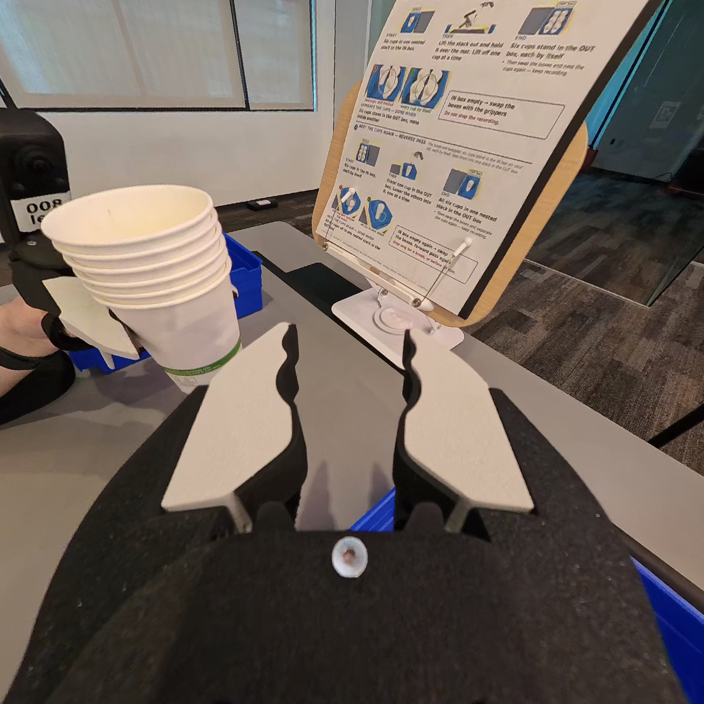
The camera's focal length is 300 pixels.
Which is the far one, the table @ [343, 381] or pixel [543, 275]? pixel [543, 275]
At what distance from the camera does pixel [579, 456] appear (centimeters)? 39 cm
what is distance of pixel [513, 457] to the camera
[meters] 0.07 m
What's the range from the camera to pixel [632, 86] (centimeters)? 420 cm
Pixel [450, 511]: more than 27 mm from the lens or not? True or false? true
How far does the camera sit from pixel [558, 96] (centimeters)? 27 cm
